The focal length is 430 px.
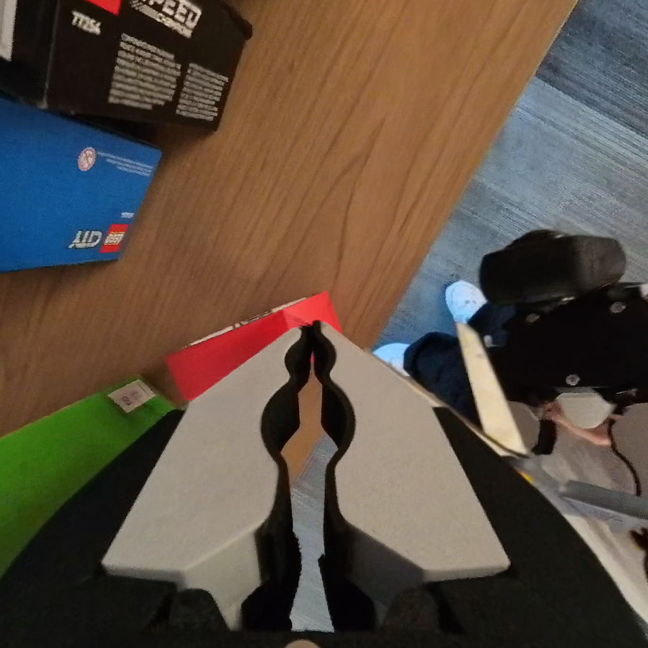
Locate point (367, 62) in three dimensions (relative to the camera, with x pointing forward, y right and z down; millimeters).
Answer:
(262, 24, -145)

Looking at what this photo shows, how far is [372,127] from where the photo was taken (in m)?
0.266

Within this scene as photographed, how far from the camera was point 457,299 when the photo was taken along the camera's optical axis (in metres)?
1.390

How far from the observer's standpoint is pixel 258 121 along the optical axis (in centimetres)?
27.1

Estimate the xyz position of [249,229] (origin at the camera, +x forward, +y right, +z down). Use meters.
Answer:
(0.280, -0.048, -0.057)

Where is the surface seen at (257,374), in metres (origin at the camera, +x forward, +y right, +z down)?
(0.106, -0.017, 0.014)

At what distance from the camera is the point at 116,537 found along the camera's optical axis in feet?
0.213

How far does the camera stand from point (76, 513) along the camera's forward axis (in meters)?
0.069

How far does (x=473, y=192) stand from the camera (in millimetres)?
1390

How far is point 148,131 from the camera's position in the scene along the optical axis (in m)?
0.276

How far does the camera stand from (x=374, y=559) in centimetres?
6.5

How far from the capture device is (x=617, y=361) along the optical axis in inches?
8.95
